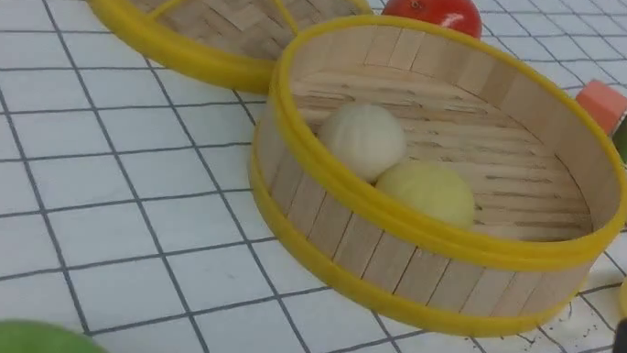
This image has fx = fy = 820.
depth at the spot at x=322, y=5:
59.8 cm
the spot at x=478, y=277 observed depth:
40.2 cm
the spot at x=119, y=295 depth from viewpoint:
38.5 cm
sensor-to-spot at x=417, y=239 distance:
39.2 cm
